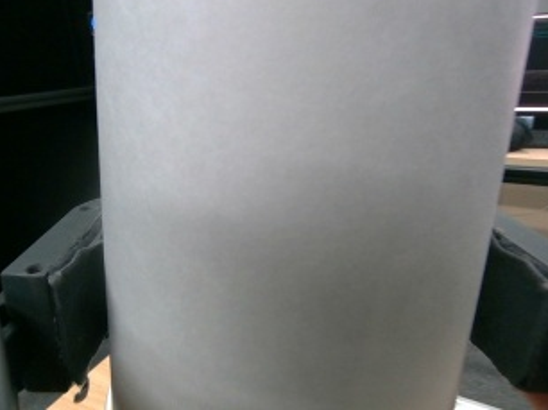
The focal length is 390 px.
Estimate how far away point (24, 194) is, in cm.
111.6
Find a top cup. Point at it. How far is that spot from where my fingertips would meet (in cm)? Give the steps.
Where the fingertips would meet: at (276, 217), depth: about 11.2 cm
Top cup: at (307, 203), depth: about 4.9 cm
Forward = object depth - fingertip depth = 4.9 - 11.2 = -6.3 cm
Right of the fingertips: about -0.1 cm
Down from the fingertips: about -0.5 cm
Total distance = sqrt(forward^2 + right^2 + down^2) = sqrt((-6.3)^2 + (-0.1)^2 + (-0.5)^2) = 6.3 cm
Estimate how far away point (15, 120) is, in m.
1.06
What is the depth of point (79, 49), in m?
1.23
